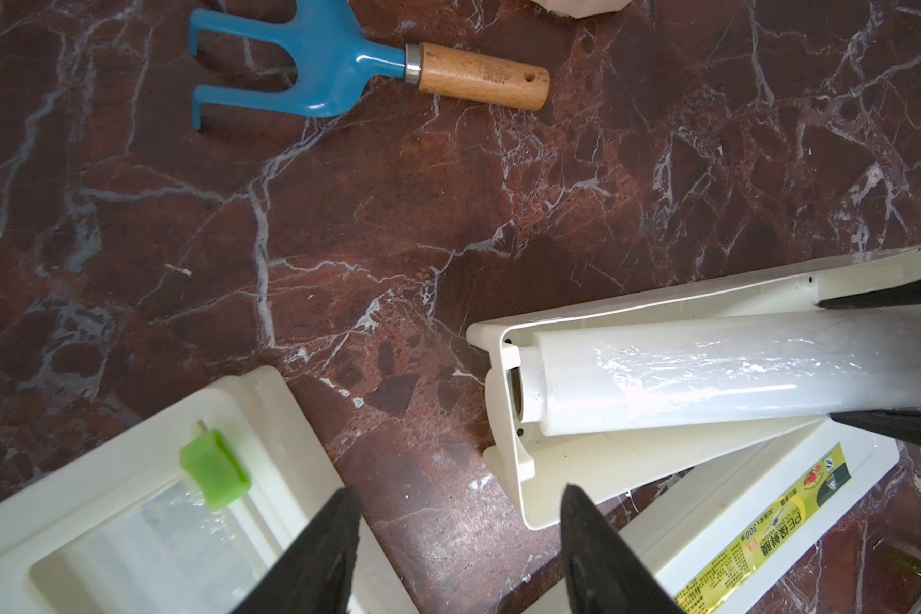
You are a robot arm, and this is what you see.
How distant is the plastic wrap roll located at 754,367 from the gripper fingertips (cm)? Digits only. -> 16.9
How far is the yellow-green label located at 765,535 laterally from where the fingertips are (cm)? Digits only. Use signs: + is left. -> -21.7
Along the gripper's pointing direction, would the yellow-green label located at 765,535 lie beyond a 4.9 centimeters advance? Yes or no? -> Yes
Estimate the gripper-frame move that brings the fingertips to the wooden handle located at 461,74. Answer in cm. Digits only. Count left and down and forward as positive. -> (-0.2, -11.0, 16.8)
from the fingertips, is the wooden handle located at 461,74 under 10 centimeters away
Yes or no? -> No
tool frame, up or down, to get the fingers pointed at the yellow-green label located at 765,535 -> down
